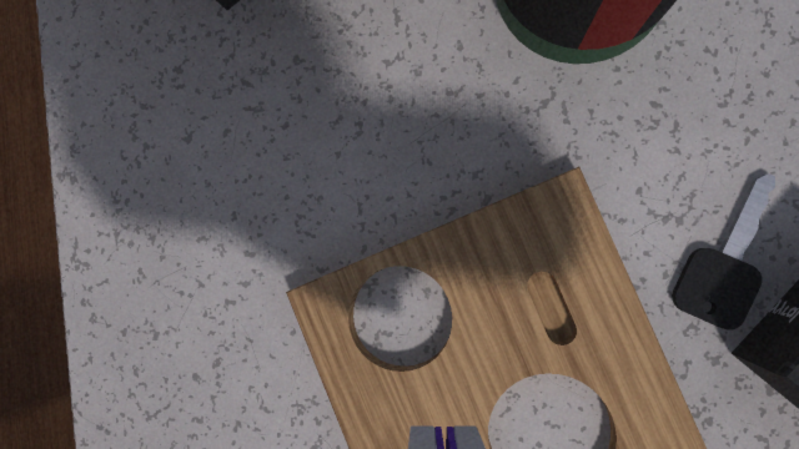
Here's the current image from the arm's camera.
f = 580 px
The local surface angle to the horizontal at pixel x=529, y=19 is 90 degrees.
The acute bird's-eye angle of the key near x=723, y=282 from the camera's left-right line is 66 degrees.
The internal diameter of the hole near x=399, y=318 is 1.3 inches.
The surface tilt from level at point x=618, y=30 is 90 degrees.
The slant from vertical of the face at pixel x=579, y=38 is 0 degrees.
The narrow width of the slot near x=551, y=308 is 0.4 inches.
